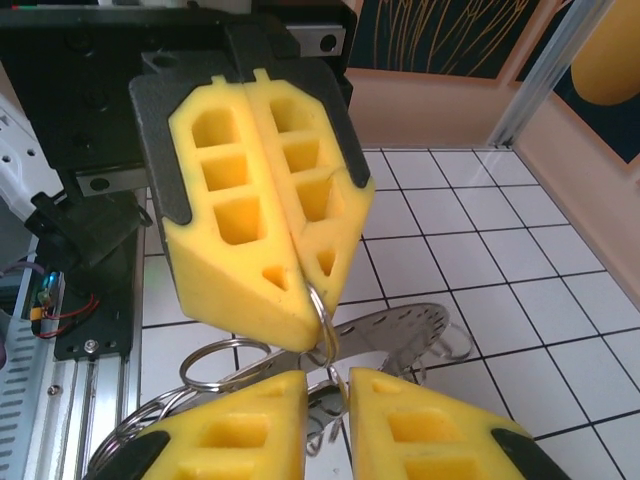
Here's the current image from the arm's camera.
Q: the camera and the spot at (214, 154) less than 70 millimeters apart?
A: no
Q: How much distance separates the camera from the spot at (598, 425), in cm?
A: It's roughly 46.7 centimeters from the lens.
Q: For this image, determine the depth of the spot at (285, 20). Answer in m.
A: Around 0.125 meters.
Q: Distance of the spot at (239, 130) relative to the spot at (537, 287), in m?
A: 0.611 meters or so.
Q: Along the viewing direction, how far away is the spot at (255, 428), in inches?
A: Its depth is about 2.8 inches.
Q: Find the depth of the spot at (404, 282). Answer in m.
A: Close to 0.546 meters.
